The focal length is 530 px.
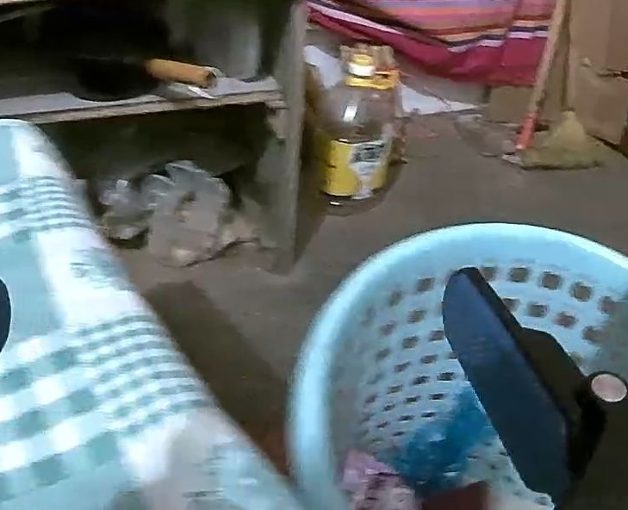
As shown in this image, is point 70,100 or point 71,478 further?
point 70,100

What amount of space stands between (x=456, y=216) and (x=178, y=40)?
73.2cm

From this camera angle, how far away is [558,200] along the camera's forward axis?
1292 mm

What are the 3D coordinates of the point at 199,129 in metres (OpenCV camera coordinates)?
(-0.220, -0.240, 0.987)

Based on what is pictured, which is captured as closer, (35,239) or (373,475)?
(35,239)

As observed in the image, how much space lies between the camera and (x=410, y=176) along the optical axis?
1315 millimetres

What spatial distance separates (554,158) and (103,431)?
1.451 meters

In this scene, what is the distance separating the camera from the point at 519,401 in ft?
0.284

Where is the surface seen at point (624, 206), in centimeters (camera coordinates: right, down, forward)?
(86.5, -8.0, 129.8)

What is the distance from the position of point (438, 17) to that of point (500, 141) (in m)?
0.440

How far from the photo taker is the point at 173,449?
0.685ft

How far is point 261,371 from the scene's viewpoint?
85.7 cm

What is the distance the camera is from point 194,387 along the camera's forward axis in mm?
241

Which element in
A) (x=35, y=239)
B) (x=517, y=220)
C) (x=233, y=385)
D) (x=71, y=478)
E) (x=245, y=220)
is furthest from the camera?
(x=517, y=220)

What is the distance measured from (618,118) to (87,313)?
1.673 meters

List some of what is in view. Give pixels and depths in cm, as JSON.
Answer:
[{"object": "oil bottle", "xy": [357, 121], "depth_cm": 106.7}, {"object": "green checked cloth", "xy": [16, 270], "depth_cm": 26.9}, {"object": "light blue perforated basket", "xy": [343, 338], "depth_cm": 25.0}]

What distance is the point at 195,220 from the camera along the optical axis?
0.951 meters

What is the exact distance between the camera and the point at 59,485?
18.7 centimetres
